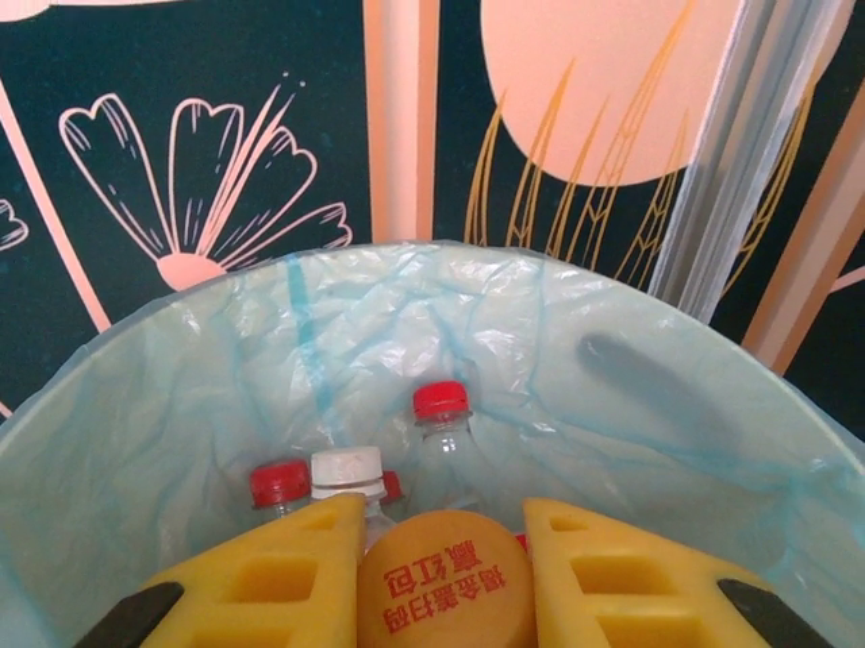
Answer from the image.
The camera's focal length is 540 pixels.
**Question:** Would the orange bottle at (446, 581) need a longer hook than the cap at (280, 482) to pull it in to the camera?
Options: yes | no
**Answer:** no

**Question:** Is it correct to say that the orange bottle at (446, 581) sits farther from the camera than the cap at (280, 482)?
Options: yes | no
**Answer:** no

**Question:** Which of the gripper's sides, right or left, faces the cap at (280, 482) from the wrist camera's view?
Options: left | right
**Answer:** left

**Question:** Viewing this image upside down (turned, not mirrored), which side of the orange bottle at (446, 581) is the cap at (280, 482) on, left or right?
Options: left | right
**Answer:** right

